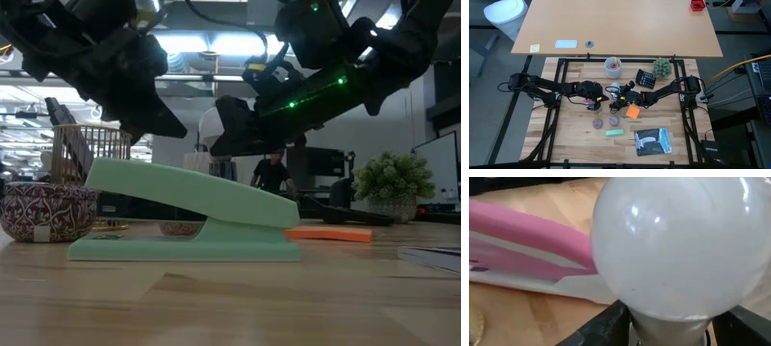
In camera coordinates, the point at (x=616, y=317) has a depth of 8.4 cm.
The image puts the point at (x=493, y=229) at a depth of 21.0 cm.
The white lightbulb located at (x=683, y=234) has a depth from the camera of 5.4 cm.
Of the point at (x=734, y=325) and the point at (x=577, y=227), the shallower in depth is the point at (x=734, y=325).
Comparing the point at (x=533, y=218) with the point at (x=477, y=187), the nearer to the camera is the point at (x=477, y=187).
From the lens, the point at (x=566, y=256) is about 20.9 cm away.
